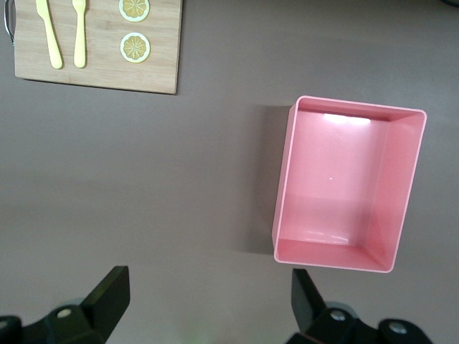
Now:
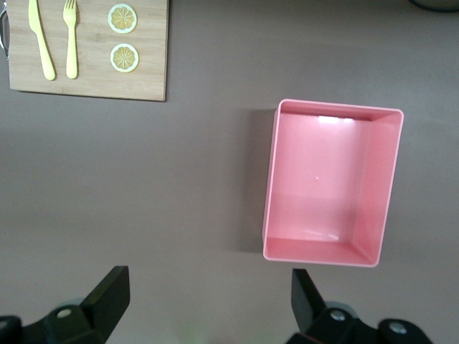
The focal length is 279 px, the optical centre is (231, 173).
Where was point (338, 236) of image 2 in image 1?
[351, 239]
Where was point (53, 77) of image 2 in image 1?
[60, 65]
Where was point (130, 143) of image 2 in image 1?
[138, 137]
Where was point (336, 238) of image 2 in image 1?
[349, 241]
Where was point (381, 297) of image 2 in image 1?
[392, 303]
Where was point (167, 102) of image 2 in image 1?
[178, 95]
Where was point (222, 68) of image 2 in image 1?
[237, 61]
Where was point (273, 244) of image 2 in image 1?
[284, 245]
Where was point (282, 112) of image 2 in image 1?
[299, 109]
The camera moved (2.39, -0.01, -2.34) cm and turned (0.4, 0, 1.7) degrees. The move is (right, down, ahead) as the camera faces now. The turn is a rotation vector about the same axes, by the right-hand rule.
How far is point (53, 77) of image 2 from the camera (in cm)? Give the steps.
In image 1: (60, 65)
Lens distortion: small
Without the rotation = (60, 65) rotated by (-0.4, 0, -1.7) degrees = (57, 72)
Shift in y = 72 - 77 = -5 px, too small to triangulate
Estimated depth ≈ 58.9 cm
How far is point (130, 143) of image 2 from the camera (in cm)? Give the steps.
In image 1: (138, 137)
Lens distortion: small
Without the rotation = (138, 137) rotated by (-0.4, 0, -1.7) degrees = (137, 142)
Shift in x = 137 - 130 = 7 px, too small to triangulate
Estimated depth ≈ 62.2 cm
